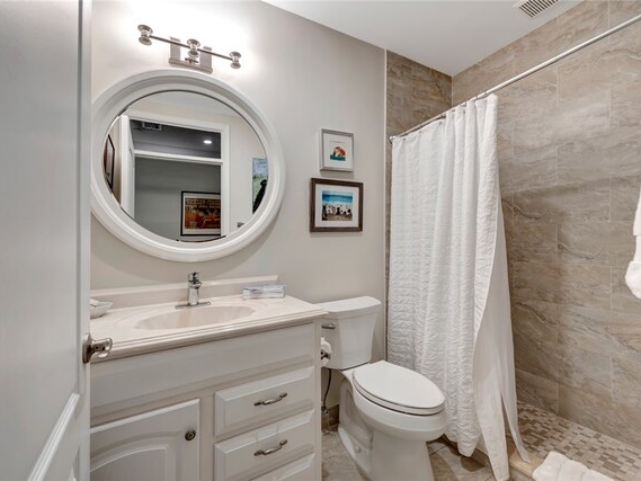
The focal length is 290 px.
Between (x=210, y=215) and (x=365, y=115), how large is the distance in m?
1.23

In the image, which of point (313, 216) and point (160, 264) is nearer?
point (160, 264)

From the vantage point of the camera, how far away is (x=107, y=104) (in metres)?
1.24

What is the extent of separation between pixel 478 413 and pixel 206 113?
6.45ft

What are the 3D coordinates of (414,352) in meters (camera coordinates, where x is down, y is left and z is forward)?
(0.68, -0.57, 1.82)

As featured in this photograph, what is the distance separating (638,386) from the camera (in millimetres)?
1554

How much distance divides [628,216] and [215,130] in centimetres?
218

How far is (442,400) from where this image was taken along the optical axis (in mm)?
1278

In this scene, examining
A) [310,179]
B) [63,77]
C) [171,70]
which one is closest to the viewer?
[63,77]

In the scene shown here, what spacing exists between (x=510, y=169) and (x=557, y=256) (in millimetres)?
644

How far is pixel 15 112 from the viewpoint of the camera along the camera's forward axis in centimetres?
34

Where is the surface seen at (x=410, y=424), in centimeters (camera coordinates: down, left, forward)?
(75, -37, 122)

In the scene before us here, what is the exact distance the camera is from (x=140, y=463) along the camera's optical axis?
88 cm

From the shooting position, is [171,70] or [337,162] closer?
[171,70]

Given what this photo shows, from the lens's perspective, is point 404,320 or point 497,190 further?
point 404,320

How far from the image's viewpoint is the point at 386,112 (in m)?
2.06

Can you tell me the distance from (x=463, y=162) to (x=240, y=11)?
4.62 ft

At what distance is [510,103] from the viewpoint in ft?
6.82

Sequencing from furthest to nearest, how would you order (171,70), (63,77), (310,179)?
(310,179)
(171,70)
(63,77)

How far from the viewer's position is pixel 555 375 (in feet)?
6.08

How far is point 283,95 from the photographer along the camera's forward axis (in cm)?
168

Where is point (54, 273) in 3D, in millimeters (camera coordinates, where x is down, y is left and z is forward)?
(53, 435, 469)

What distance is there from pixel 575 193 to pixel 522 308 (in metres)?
0.78
